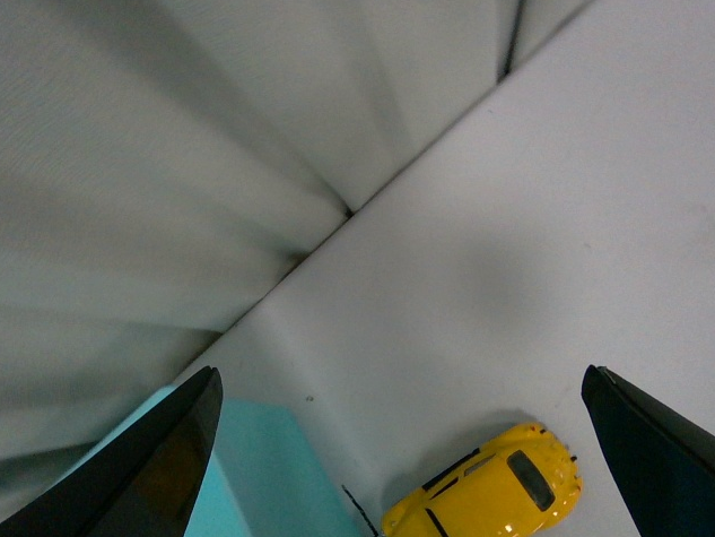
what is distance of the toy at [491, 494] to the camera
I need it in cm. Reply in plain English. The range from the camera to the toy at [491, 494] is 20.4 cm.
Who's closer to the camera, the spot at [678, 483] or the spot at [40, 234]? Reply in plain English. From the camera's viewpoint, the closer of the spot at [678, 483] and the spot at [40, 234] is the spot at [678, 483].
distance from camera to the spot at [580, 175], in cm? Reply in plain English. The distance from the camera to the spot at [580, 175] comes out to 26.3 cm.
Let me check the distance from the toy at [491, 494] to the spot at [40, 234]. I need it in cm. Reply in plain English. The 3D distance between the toy at [491, 494] and the spot at [40, 234] comes to 21.5 cm.
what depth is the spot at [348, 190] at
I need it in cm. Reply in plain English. The spot at [348, 190] sits 27.9 cm from the camera.
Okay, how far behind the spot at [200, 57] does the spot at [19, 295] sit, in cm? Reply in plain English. Along the optical axis, the spot at [19, 295] is offset behind the spot at [200, 57] by 3.2 cm.
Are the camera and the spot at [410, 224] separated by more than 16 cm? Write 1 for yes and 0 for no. 1
